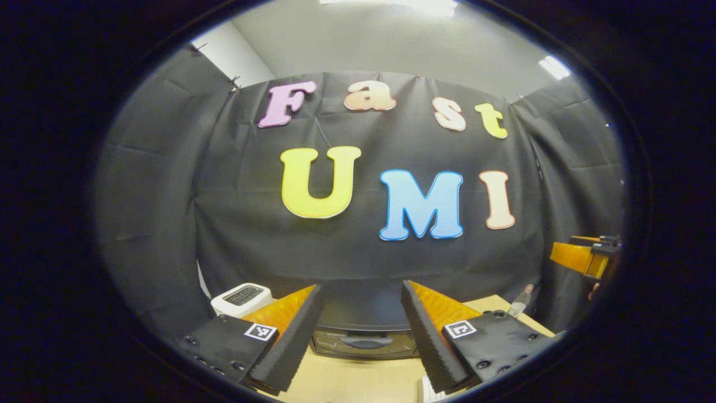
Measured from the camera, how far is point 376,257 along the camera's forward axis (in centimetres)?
48.6

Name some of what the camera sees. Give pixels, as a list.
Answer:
- table (358, 380)

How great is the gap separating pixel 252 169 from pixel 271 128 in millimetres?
192

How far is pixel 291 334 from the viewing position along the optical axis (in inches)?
2.48

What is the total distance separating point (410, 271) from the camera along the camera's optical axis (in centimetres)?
47.6

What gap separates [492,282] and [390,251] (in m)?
0.452

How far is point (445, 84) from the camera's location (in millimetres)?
557

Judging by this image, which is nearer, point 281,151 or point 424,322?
point 424,322

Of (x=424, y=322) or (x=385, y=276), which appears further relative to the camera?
(x=385, y=276)

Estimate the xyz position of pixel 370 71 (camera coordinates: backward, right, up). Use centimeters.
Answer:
(-56.2, 5.0, 66.1)

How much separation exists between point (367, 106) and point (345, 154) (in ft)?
0.818

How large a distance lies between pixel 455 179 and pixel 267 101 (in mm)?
824

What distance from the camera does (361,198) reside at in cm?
51.0

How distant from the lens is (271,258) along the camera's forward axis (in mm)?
505

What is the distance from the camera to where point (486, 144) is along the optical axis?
50.5cm

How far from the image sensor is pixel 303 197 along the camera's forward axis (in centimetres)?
51.6

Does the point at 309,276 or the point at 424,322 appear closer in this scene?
the point at 424,322

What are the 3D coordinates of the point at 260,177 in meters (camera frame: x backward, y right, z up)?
(-0.537, -0.334, 0.113)
